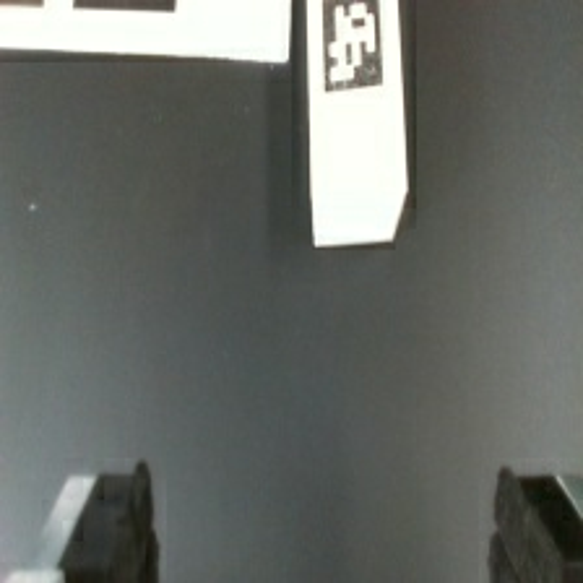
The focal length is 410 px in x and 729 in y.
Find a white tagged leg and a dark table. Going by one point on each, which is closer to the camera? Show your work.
White tagged leg: at (360, 131), depth ≈ 13.3 cm
Dark table: at (183, 313), depth ≈ 16.1 cm
Comparison: 13.3 < 16.1
Answer: white tagged leg
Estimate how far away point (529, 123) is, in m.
0.160
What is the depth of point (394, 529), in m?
0.144
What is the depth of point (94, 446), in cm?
15.6
